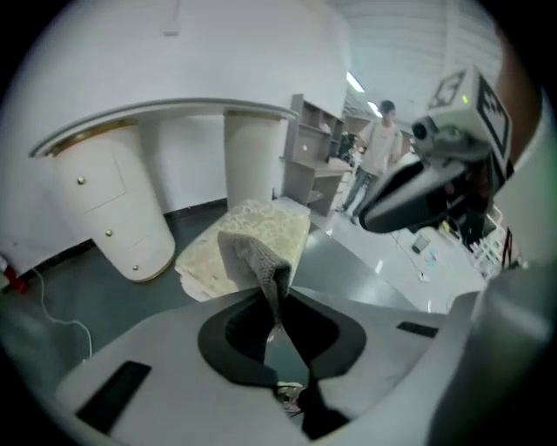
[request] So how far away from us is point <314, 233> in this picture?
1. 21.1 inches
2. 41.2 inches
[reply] 2.
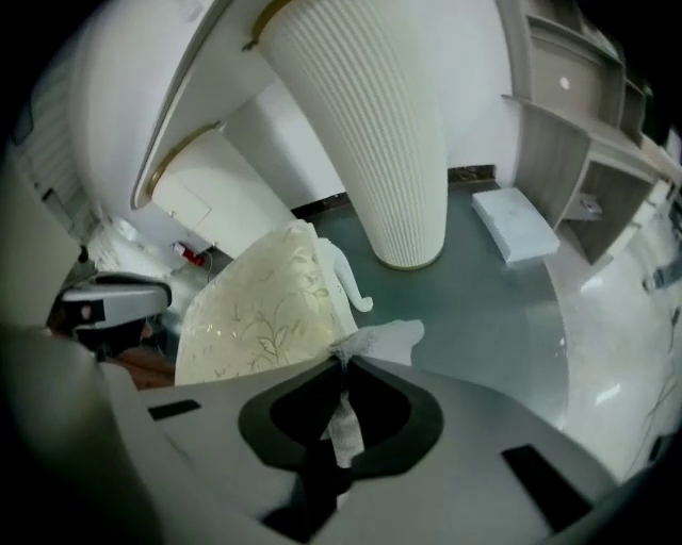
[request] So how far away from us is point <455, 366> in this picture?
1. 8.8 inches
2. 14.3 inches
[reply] 2.
